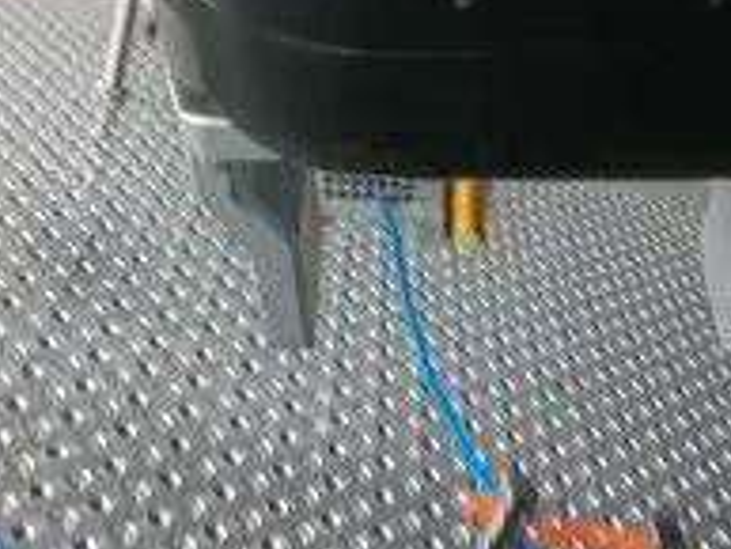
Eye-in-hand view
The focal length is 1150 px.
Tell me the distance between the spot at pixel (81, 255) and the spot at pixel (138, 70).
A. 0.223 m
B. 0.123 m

A. 0.223 m

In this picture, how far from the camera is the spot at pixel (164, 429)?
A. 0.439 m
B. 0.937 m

A. 0.439 m

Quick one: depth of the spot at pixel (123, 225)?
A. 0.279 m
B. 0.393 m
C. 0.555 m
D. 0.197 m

C. 0.555 m

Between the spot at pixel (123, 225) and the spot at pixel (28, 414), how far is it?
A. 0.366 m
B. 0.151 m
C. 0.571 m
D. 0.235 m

B. 0.151 m

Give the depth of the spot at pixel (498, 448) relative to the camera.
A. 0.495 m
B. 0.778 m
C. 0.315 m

A. 0.495 m

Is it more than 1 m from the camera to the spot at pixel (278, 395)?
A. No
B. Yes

A. No

